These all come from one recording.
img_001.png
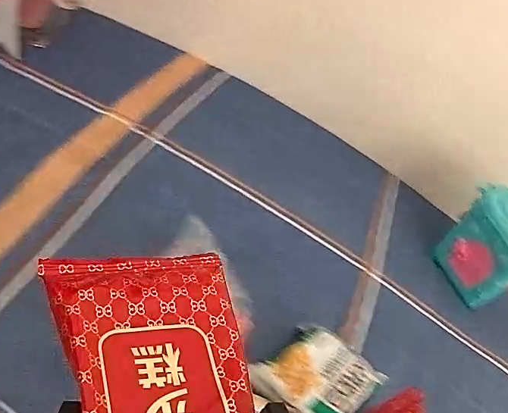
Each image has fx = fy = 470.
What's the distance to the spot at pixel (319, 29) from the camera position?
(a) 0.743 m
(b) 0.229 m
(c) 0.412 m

(c) 0.412 m

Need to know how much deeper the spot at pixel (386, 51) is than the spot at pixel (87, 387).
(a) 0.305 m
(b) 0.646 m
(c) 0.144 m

(a) 0.305 m

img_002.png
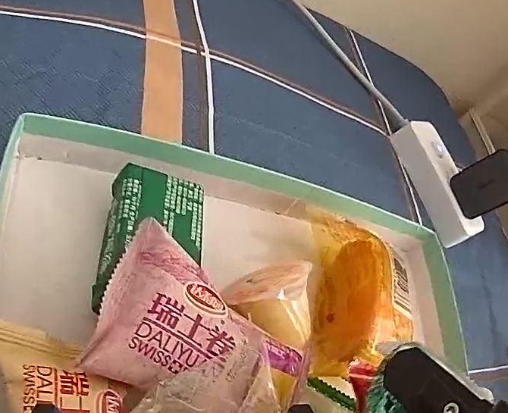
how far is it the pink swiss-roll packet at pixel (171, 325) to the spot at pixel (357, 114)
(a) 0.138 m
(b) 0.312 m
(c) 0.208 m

(b) 0.312 m

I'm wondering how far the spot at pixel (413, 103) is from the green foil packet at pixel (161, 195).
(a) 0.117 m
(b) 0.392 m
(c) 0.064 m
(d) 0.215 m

(b) 0.392 m

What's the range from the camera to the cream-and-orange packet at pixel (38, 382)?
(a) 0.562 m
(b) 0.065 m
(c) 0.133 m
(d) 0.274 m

(c) 0.133 m

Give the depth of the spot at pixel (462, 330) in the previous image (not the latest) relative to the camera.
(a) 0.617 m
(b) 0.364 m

(b) 0.364 m

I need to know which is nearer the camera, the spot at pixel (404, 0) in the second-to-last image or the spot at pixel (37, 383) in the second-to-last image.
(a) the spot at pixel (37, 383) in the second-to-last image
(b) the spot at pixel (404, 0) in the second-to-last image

(a) the spot at pixel (37, 383) in the second-to-last image

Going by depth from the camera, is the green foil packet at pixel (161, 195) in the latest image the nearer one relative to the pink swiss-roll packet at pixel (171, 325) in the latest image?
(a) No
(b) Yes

(a) No

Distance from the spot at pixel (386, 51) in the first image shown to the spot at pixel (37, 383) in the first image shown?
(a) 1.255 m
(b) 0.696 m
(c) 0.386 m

(c) 0.386 m

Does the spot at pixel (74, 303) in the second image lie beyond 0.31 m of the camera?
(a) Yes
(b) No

(b) No

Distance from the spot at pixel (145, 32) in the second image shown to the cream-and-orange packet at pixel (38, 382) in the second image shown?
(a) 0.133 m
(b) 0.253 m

(b) 0.253 m

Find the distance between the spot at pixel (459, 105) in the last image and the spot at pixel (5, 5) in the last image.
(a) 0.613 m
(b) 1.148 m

(a) 0.613 m

